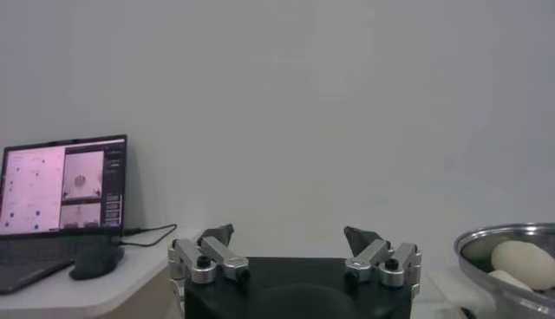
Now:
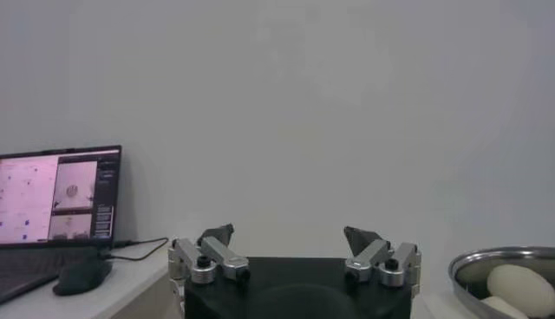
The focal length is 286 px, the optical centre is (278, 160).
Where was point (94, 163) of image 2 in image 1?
[101, 153]
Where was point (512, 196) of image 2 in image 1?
[515, 175]
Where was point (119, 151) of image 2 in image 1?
[124, 140]
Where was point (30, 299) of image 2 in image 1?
[49, 283]
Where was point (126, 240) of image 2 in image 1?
[135, 228]
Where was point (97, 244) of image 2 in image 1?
[107, 233]
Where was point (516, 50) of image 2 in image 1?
[521, 28]
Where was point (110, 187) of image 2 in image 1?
[118, 176]
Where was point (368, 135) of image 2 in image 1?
[373, 118]
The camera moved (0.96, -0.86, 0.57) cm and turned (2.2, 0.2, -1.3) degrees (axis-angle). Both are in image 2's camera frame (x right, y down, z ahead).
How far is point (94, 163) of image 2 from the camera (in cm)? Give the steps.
In image 1: (101, 153)
Lens distortion: small
Without the rotation = (101, 153) rotated by (-2.2, -0.2, 1.3) degrees = (100, 160)
Disparity in x = 100 - 94 = 6 px, too small to triangulate
Depth by eye ≈ 70.6 cm
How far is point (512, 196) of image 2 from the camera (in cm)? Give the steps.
In image 1: (515, 175)
Lens distortion: small
Without the rotation = (515, 175) rotated by (-2.2, -0.2, 1.3) degrees = (514, 191)
Disparity in y = 191 - 196 = -5 px, too small to triangulate
Depth by eye ≈ 59.8 cm
